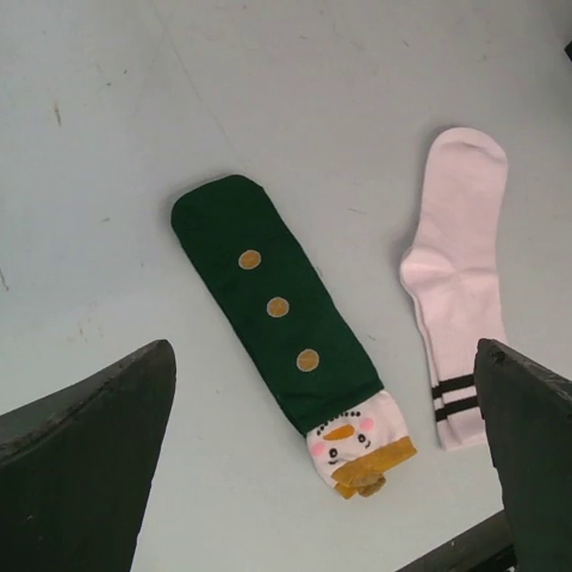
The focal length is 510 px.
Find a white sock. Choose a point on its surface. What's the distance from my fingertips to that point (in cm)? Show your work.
Where the fingertips would meet: pixel (323, 349), depth ≈ 14.9 cm
White sock: pixel (447, 267), depth ≈ 44.6 cm
Forward = object depth − fingertip depth = 44.6 − 14.9 = 29.7 cm
Right of the fingertips ≈ 10.5 cm
Down from the fingertips ≈ -3.6 cm
Total distance = √(forward² + right² + down²) = √(29.7² + 10.5² + (-3.6)²) = 31.7 cm
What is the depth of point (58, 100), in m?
0.42
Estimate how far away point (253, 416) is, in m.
0.39
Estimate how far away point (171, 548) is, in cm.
35.4
